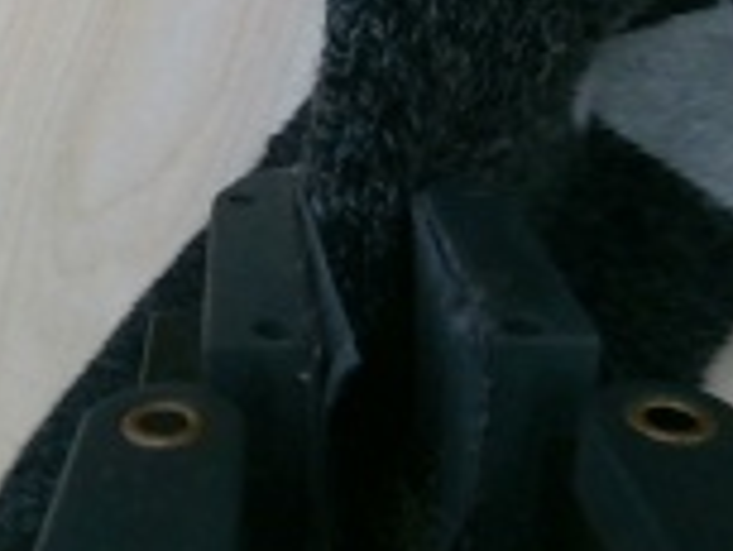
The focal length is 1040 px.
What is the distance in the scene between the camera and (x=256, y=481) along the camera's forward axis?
0.079 meters

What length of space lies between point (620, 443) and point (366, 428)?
3.2 cm

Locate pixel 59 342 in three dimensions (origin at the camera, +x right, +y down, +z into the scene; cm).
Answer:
(-6.1, 1.3, 20.2)

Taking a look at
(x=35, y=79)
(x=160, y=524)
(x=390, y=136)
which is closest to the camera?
(x=160, y=524)

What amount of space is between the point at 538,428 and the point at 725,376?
0.106 m

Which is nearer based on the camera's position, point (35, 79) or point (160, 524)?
point (160, 524)

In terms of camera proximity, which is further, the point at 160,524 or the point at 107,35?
the point at 107,35

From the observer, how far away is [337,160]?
10.0 centimetres

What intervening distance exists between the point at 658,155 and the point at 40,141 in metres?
0.126

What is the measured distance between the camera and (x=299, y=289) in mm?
86

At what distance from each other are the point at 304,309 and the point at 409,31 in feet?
0.105

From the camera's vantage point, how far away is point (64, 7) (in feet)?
0.750

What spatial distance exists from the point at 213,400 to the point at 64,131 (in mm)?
158

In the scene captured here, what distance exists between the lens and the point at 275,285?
0.088 m

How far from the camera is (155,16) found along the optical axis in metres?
0.222

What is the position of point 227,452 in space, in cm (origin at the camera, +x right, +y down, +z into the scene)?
(-0.9, 1.1, 6.8)

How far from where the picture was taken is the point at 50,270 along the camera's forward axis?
20.7 cm

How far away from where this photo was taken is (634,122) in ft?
0.581

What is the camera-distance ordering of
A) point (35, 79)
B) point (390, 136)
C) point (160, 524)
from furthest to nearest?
1. point (35, 79)
2. point (390, 136)
3. point (160, 524)

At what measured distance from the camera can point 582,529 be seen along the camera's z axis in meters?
0.071

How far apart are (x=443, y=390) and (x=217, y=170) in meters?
0.128

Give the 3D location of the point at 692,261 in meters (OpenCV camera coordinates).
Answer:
(0.051, -0.003, 0.169)
